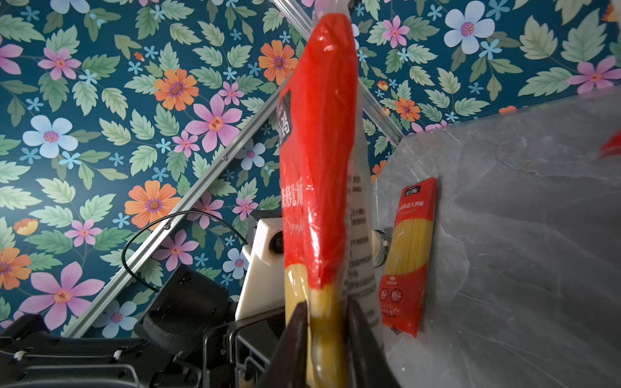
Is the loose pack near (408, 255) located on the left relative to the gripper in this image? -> no
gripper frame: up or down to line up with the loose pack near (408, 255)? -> down
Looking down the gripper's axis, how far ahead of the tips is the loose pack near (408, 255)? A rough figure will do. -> 9 inches
